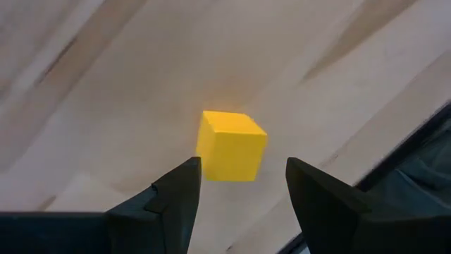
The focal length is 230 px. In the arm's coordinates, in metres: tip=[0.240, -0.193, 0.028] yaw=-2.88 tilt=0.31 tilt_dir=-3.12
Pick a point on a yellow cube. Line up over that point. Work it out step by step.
Yellow cube: pixel (232, 137)
Where the gripper would land: (245, 165)
Gap right in the picture ≈ -0.006 m
Gap up in the picture ≈ 0.016 m
Picture right, in the arm's axes = (cos(yaw), sin(yaw)) = (cos(-2.88), sin(-2.88)) = (-0.966, -0.259)
Picture up, in the arm's axes = (-sin(yaw), cos(yaw)) = (0.259, -0.966)
Move = gap right × picture right + gap up × picture up = -0.006 × (-0.966, -0.259) + 0.016 × (0.259, -0.966) = (0.010, -0.014) m
Goal = tip + move = (0.240, -0.193) + (0.010, -0.014) = (0.250, -0.207) m
Length of the move = √(0.010² + (-0.014)²) = 0.017 m
Lined up to begin with (within 0.02 m)? 0.017 < 0.02, so yes
